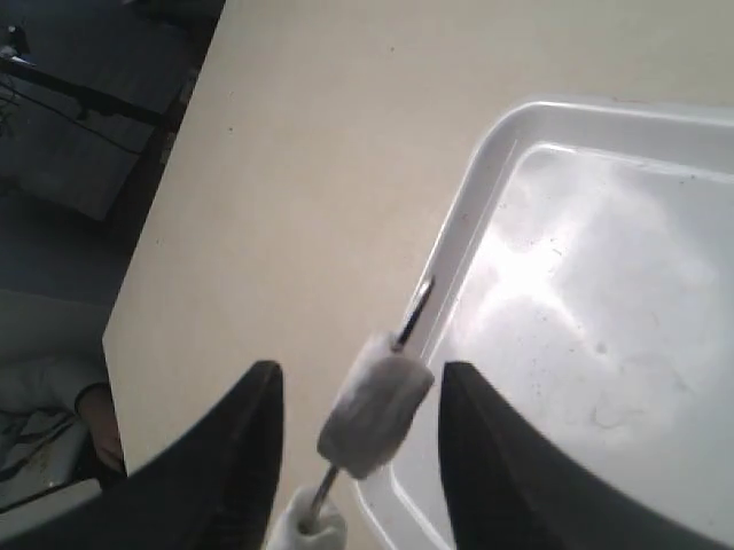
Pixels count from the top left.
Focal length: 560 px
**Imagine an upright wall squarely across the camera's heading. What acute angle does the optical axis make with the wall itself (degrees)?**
58 degrees.

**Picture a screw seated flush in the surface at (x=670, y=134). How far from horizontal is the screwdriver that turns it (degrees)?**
48 degrees.

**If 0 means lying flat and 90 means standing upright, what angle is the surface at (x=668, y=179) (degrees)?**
0 degrees.

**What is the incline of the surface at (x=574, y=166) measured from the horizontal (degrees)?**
1 degree.

